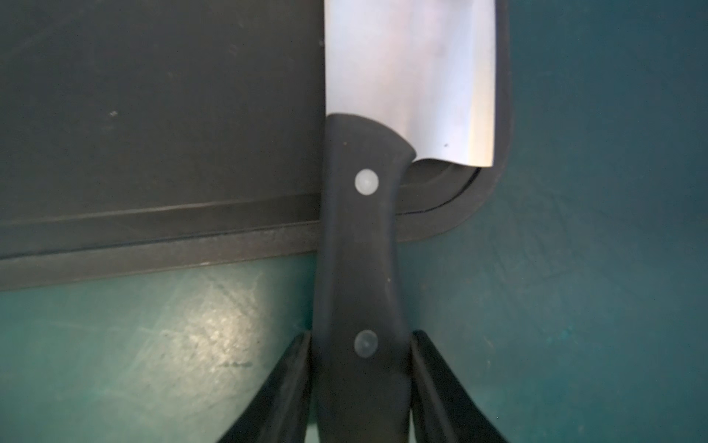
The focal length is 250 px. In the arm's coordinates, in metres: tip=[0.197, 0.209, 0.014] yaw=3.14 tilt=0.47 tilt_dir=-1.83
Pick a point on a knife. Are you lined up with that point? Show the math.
Knife: at (409, 76)
Going straight down, the gripper lands at: (354, 355)
Error right in the picture: about 0.022 m
Error up in the picture: about 0.102 m
Picture right, in the arm's axes = (cos(yaw), sin(yaw)) = (cos(3.14), sin(3.14)) = (-1.000, 0.002)
Picture up, in the arm's axes = (-sin(yaw), cos(yaw)) = (-0.002, -1.000)
Move = error right * picture right + error up * picture up = 0.022 * (-1.000, 0.002) + 0.102 * (-0.002, -1.000) = (-0.022, -0.102) m
New position = tip + move = (0.197, 0.209) + (-0.022, -0.102) = (0.175, 0.107) m
Distance to move = sqrt((-0.022)^2 + (-0.102)^2) = 0.104 m
Lined up (within 0.02 m)? 0.104 >= 0.02, so no
